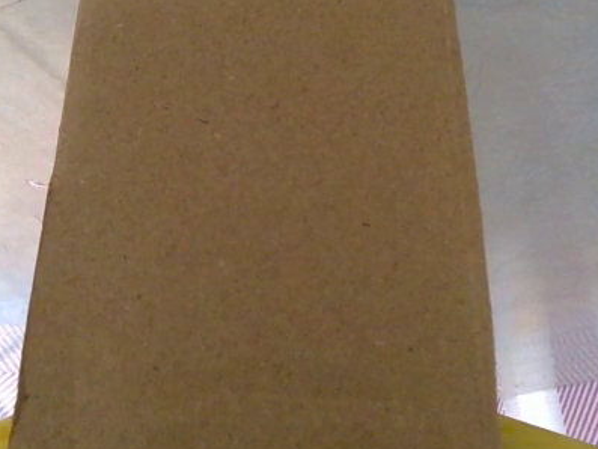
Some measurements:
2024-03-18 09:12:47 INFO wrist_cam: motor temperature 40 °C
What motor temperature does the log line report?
The log line reports a motor temperature of 40 °C.

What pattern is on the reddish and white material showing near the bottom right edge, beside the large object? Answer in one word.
Stripes

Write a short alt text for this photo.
Plain brown cardboard filling the view

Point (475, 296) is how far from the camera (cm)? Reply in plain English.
Its depth is about 7.0 cm.

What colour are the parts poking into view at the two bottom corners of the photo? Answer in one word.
Yellow

